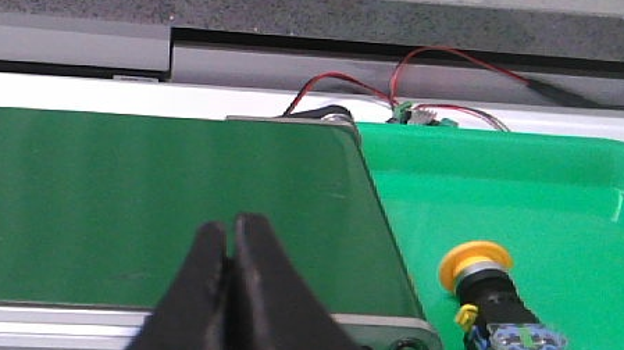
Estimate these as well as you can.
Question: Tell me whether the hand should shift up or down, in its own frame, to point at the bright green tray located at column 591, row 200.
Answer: Down

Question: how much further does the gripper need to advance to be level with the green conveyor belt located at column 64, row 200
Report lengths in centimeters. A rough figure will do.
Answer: 17 centimeters

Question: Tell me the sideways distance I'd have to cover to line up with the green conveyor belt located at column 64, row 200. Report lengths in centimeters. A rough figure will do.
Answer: Left: 8 centimeters

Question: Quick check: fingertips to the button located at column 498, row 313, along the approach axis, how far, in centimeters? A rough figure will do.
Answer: 16 centimeters

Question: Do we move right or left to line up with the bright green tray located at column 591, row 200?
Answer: Right

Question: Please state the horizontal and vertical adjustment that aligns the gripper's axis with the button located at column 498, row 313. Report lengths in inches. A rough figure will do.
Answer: Right: 5 inches / down: 5 inches

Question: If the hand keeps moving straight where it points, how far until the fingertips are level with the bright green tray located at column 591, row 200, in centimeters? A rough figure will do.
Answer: 29 centimeters

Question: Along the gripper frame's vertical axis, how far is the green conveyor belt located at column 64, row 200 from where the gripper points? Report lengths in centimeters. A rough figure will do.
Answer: Down: 9 centimeters

